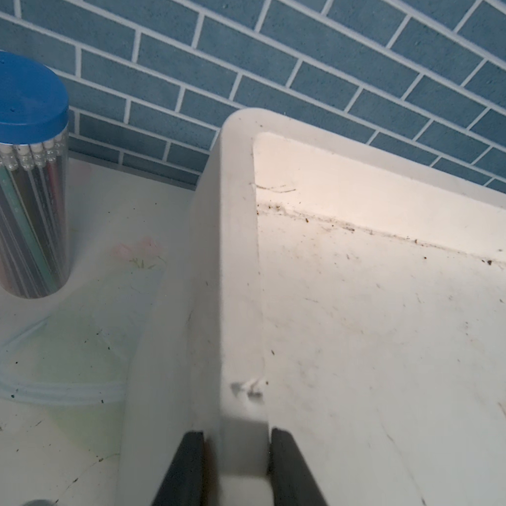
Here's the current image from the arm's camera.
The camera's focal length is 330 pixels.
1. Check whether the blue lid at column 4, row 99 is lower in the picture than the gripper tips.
no
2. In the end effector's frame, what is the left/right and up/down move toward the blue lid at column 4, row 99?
left: 13.9 centimetres / up: 7.4 centimetres
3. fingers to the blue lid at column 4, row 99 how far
21.9 centimetres
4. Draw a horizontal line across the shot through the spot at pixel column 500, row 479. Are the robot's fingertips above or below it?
above
